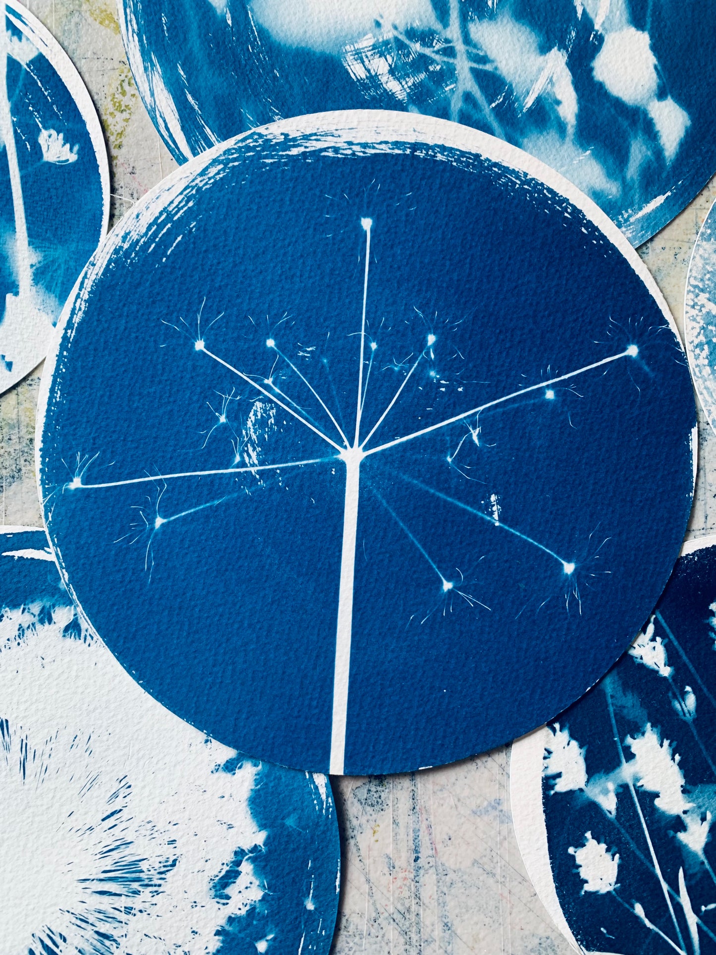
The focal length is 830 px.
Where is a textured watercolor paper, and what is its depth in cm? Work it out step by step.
Pixel: (366, 440)
Opposite edges: (348, 770), (386, 116)
Span in pixels = sqrt((386 - 348)^2 + (770 - 116)^2) = 655 px
True span: about 20.0 cm
Distance from the camera = focal length * true span / span in pixels = 830 * 20.0 / 655 = 25.3 cm
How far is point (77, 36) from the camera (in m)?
0.257
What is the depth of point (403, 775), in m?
0.259
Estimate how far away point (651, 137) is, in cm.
25.6
